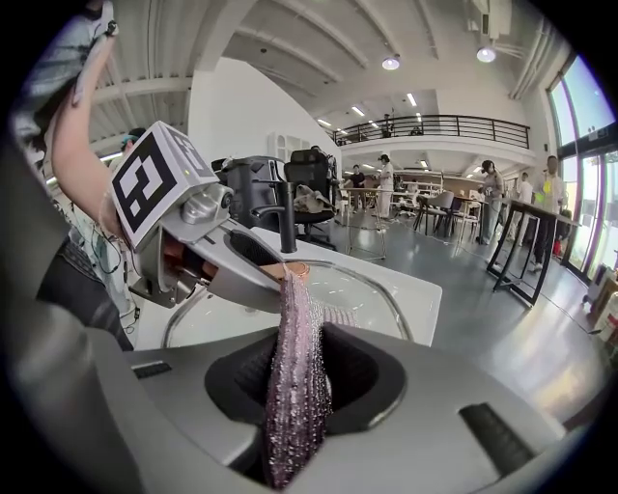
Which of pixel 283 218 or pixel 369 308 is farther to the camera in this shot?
pixel 283 218

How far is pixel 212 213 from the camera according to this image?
0.119 meters

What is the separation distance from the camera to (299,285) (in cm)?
10.6

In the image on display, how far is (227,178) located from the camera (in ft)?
4.814

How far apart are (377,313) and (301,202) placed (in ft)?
4.504

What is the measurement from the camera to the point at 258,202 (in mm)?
1410

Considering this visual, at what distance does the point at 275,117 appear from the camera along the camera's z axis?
2.300 m

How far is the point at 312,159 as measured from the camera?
1.493 m

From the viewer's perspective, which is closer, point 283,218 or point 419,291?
point 419,291

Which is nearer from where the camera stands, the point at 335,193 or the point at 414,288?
the point at 414,288

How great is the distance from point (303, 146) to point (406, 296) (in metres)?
3.539

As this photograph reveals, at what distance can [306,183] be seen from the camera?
5.056 ft

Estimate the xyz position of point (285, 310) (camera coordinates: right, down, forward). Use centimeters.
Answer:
(-1.7, 3.9, 8.8)

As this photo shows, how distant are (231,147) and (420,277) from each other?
119.94 inches

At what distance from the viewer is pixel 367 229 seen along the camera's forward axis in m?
2.341

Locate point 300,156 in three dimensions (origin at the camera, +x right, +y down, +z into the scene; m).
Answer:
(-0.120, -1.069, 1.496)

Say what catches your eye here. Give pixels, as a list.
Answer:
- scrubbing cloth (294,367)

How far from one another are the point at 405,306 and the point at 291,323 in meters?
0.177
